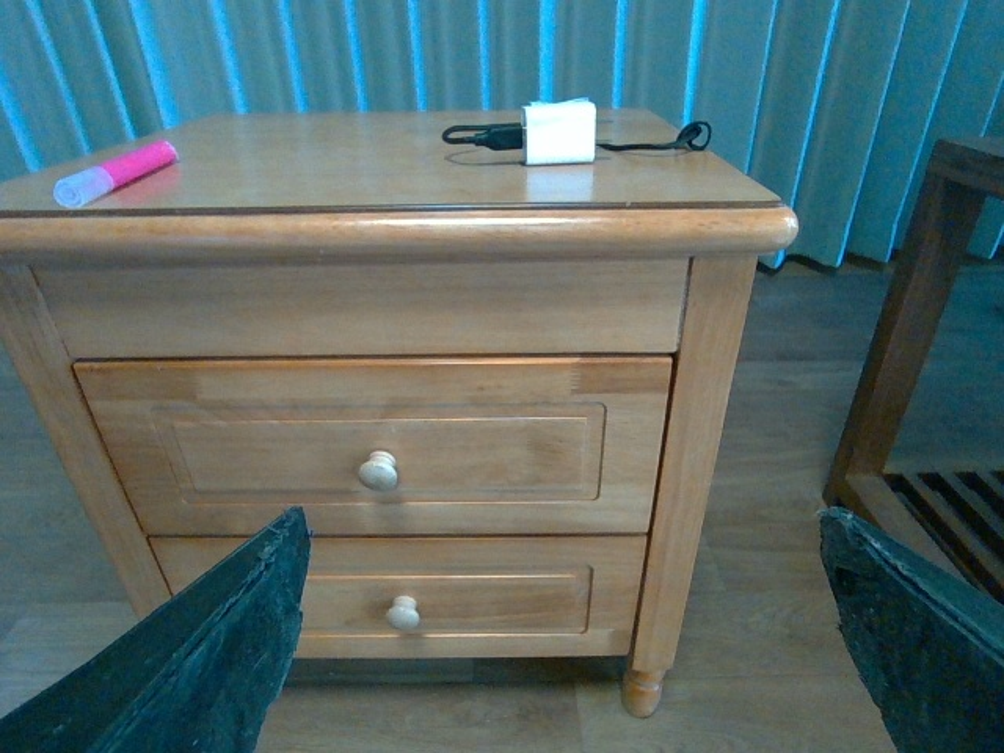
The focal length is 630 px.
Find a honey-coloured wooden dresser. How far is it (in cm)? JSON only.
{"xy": [461, 352], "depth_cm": 37.7}
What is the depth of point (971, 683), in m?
0.071
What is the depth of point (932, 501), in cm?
79.5
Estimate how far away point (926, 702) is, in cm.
7.8
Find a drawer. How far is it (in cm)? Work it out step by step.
Pixel: (504, 446)
Edge pixels: (109, 449), (660, 445)
Size in pixels = sqrt((660 - 109)^2 + (449 - 445)^2) = 551 px
Actual size ≈ 36.7 cm
Depth = focal length * actual size / size in pixels = 630 * 36.7 / 551 = 42.0 cm
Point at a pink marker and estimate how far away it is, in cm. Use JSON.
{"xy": [79, 189], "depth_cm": 33.4}
